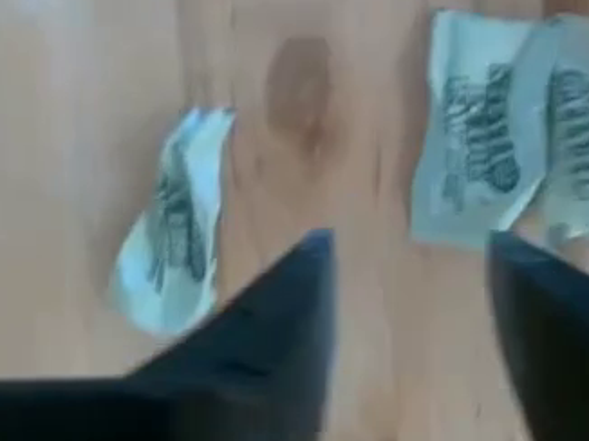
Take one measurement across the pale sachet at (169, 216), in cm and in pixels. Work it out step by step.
Physical size ≈ 5.6 cm
Edge pixels: (159, 334), (178, 127)
Size in the image = √((178 - 159)² + (334 - 127)²) = 208 px
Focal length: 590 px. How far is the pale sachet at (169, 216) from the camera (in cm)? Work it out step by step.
Distance from the camera = focal length × physical size / size in the image = 590 × 5.6 / 208 = 15.9 cm
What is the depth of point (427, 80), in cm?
15.6
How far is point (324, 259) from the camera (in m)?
0.093
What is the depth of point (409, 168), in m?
0.156
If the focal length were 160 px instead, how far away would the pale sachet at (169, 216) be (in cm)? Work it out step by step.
Distance from the camera = focal length × physical size / size in the image = 160 × 5.6 / 208 = 4.3 cm
